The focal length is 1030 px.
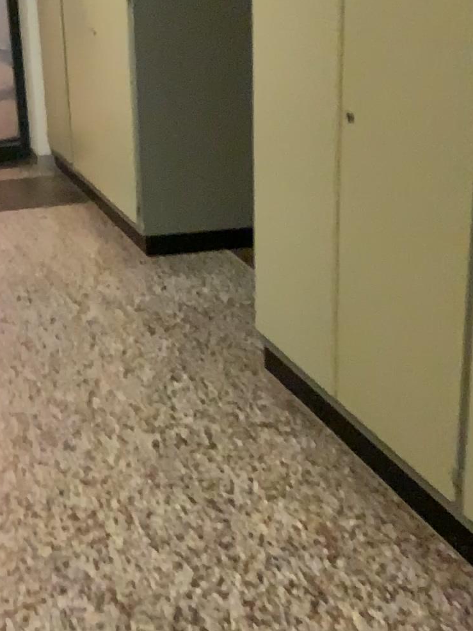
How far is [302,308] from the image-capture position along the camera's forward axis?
305 cm

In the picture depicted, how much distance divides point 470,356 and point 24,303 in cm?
228

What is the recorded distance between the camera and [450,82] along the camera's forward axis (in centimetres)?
213

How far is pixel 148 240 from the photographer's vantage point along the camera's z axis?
4601 mm

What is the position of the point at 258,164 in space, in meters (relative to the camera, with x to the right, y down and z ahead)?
(0.07, -0.46, 3.14)

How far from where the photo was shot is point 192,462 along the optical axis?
114 inches

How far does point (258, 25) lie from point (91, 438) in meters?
1.30

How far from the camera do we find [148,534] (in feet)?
8.44

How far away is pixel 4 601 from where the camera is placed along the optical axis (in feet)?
7.63

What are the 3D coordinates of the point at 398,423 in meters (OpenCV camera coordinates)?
(0.40, 0.27, 2.59)

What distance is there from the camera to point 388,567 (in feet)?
7.96

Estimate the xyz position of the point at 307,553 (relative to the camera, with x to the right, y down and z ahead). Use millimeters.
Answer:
(167, 564, 2485)

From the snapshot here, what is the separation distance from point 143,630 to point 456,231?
42.5 inches

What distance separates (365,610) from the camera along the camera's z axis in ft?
7.50

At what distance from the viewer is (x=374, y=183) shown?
2.51m
